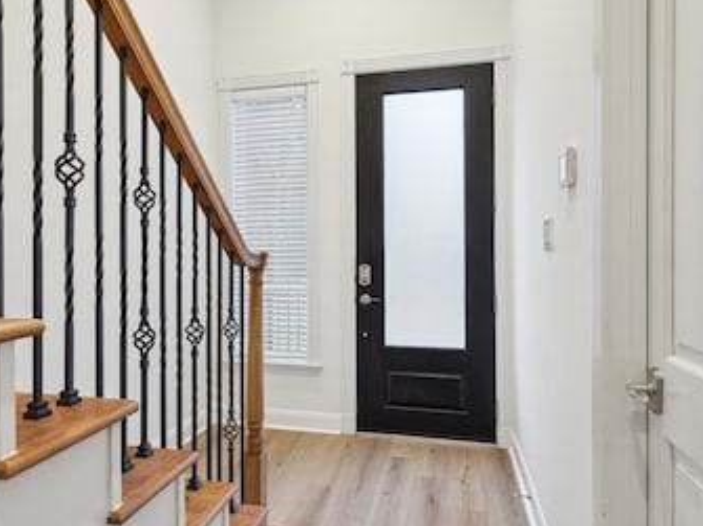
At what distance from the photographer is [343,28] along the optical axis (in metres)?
3.56

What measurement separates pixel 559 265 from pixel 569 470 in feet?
2.20

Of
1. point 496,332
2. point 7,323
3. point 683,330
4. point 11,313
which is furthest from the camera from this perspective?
point 496,332

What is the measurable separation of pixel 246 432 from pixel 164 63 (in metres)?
2.25

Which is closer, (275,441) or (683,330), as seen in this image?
(683,330)

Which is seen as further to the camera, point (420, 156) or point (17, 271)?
point (420, 156)

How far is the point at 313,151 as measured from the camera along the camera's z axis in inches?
141

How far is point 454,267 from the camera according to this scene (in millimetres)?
3434

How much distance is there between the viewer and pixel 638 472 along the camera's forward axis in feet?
4.10

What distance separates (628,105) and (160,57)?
266cm

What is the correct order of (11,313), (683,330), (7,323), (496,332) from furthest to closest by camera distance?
1. (496,332)
2. (11,313)
3. (683,330)
4. (7,323)

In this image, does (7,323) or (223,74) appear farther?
(223,74)

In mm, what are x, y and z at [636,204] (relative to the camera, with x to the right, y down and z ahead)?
(626, -129, 1252)

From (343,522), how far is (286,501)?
1.11 feet

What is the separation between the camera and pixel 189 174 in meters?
1.53

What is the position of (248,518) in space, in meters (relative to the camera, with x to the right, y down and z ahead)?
(-0.35, 0.85, 1.73)

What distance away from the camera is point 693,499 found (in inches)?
42.0

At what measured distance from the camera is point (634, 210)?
1.25m

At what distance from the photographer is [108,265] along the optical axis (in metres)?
2.54

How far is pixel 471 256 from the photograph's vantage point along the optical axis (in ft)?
11.1

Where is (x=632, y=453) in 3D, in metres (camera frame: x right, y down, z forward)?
(0.63, 0.43, 1.26)

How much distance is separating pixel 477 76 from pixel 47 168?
8.25 ft

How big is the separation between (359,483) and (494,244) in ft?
5.31
